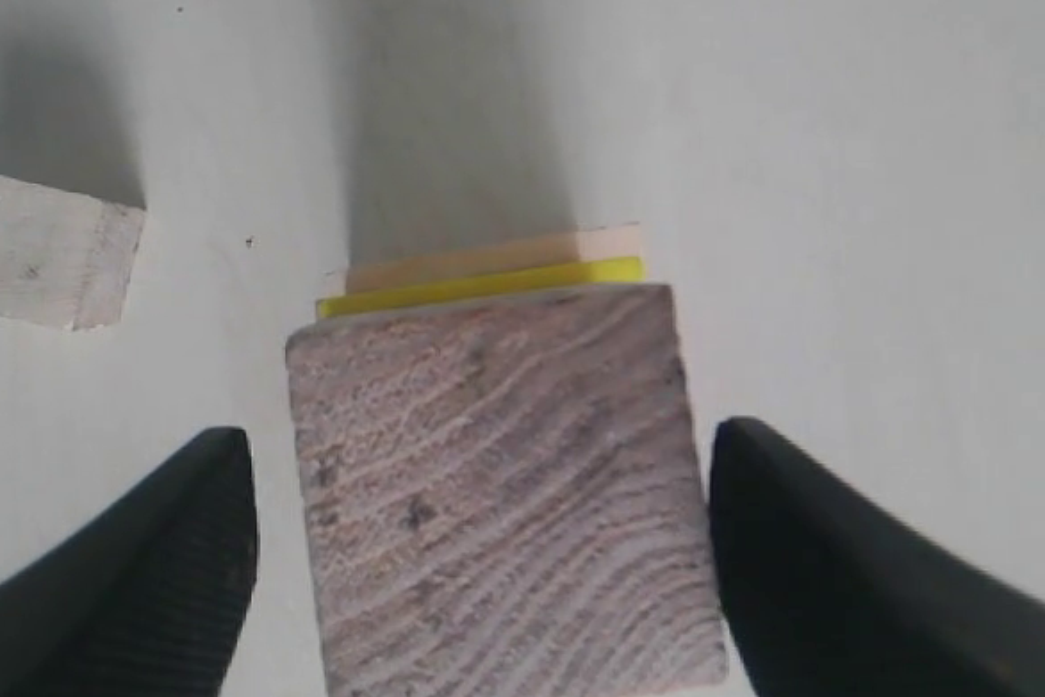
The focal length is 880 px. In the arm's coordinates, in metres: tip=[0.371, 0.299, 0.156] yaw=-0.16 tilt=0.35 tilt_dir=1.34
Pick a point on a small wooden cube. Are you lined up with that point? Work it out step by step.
Small wooden cube: pixel (40, 255)
Going straight down, the gripper lands at: (482, 488)
Error right in the picture ~ -0.120 m
Error up in the picture ~ 0.027 m
Picture right, in the arm's axes = (cos(yaw), sin(yaw)) = (cos(-0.16), sin(-0.16)) = (0.987, -0.159)
Picture up, in the arm's axes = (-sin(yaw), cos(yaw)) = (0.159, 0.987)
Move = error right * picture right + error up * picture up = -0.120 * (0.987, -0.159) + 0.027 * (0.159, 0.987) = (-0.114, 0.046) m
New position = tip + move = (0.371, 0.299) + (-0.114, 0.046) = (0.257, 0.345) m
Length of the move = sqrt((-0.114)**2 + 0.046**2) = 0.123 m
Lined up (within 0.02 m)? 0.123 >= 0.02, so no
